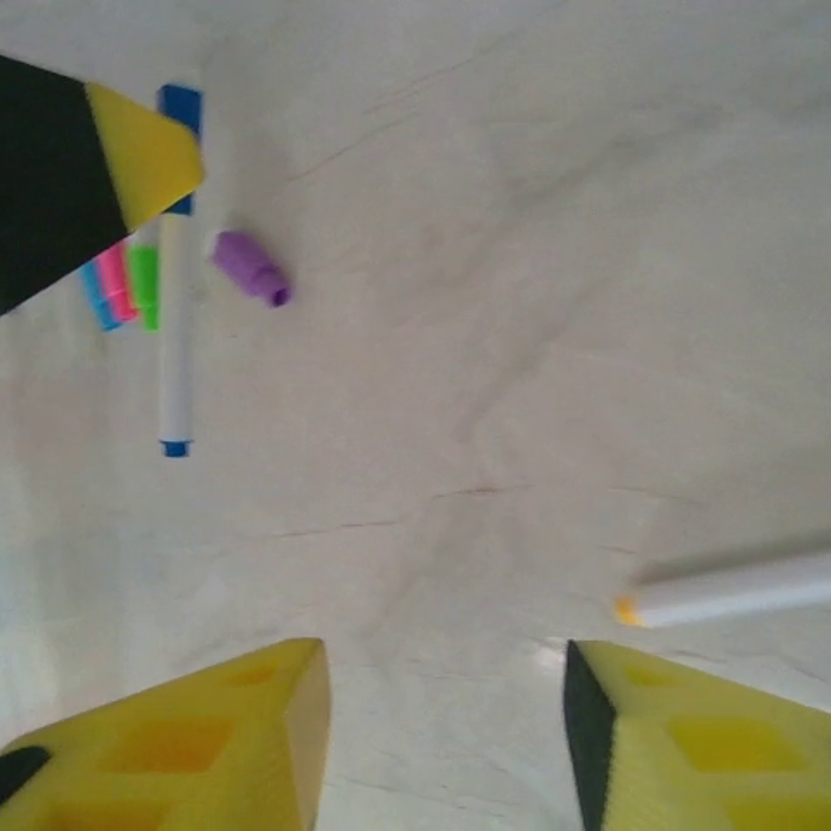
[INFO] the loose pen caps seen at [122, 286] observed depth (cm): 29.5
[INFO] the yellow-ended pen seen at [792, 580] lateral side: right
[INFO] depth at the yellow-ended pen seen at [792, 580] (cm): 15.0
